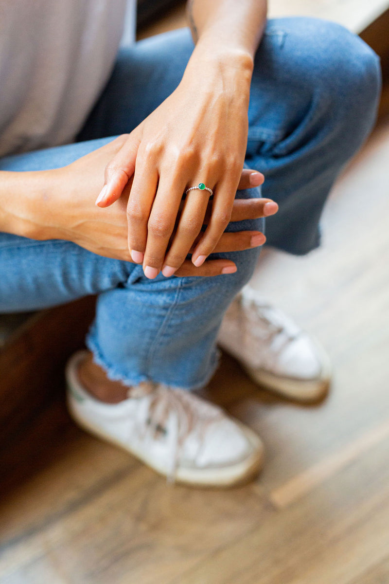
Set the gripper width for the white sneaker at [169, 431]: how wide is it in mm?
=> roughly 100 mm
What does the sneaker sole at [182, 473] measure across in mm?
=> roughly 101 mm
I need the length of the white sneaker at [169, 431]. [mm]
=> roughly 250 mm
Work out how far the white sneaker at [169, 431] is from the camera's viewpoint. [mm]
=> roughly 741 mm
